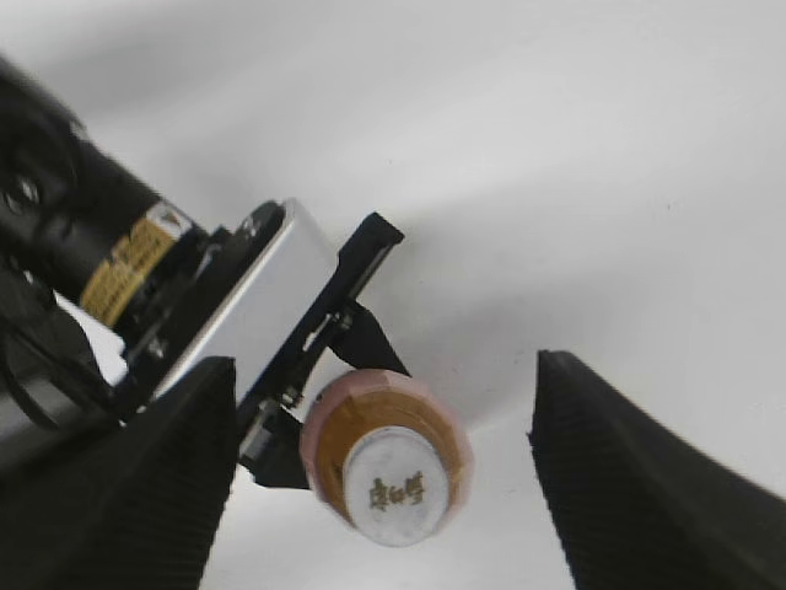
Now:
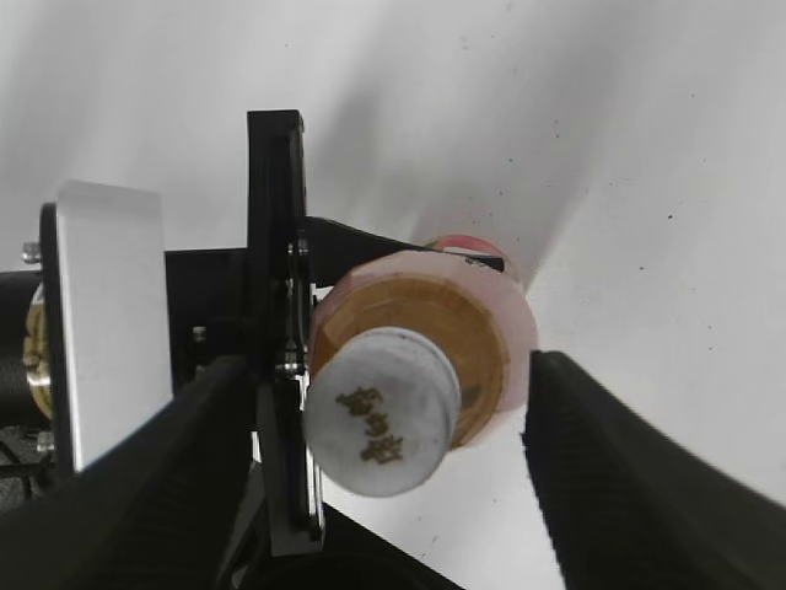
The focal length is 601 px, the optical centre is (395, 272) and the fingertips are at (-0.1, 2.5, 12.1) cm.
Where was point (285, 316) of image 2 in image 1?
[298, 362]
